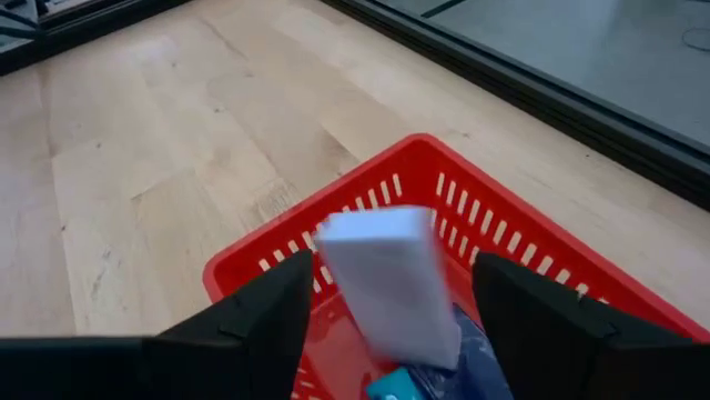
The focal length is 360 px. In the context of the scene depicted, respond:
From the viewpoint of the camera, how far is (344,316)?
0.565 ft

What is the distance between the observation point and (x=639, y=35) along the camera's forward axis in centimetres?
162.6

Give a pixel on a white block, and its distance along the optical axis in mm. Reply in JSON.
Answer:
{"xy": [386, 282], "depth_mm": 109}

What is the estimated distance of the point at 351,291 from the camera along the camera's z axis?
11.6 cm

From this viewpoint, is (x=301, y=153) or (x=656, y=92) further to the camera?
(x=656, y=92)

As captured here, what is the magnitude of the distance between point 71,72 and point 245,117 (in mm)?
247

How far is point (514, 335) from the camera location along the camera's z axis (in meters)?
0.081

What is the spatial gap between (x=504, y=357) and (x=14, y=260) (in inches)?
11.54

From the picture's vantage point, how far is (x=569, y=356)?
6.3 cm

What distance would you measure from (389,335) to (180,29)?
43.3 cm

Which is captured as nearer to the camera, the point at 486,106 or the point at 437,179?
the point at 437,179

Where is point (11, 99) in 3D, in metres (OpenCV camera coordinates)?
(-0.352, -0.105, 0.363)

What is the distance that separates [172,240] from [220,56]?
8.63 inches

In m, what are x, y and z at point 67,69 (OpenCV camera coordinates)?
(-0.317, -0.145, 0.388)

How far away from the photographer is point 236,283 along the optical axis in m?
0.140

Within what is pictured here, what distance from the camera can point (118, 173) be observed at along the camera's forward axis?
0.877 ft

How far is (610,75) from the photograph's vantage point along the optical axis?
1.486 metres

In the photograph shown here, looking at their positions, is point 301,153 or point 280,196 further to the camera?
point 301,153
